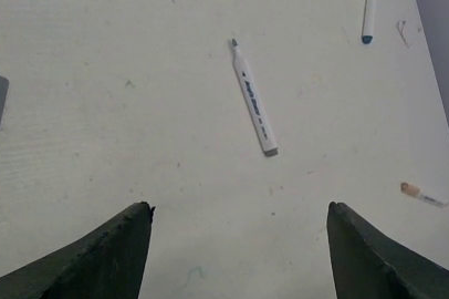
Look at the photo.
the white pen near (241, 66) z distance from camera ... 393 millimeters
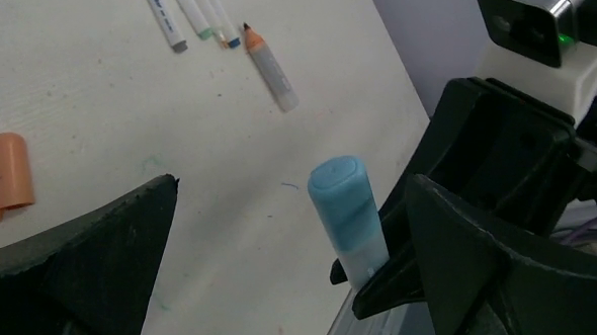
the fat orange pen cap near (7, 155) z distance from camera ... 205 millimeters
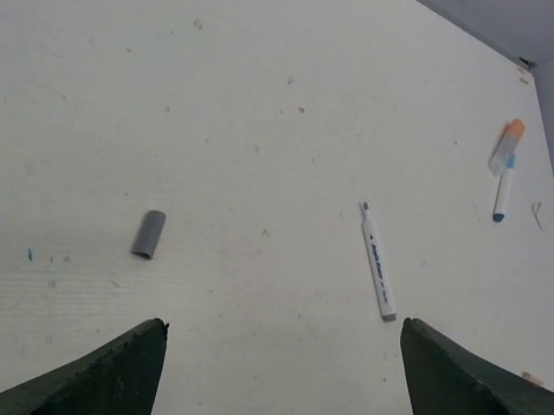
the white pen near (368, 225) z distance from camera ... 421 millimeters
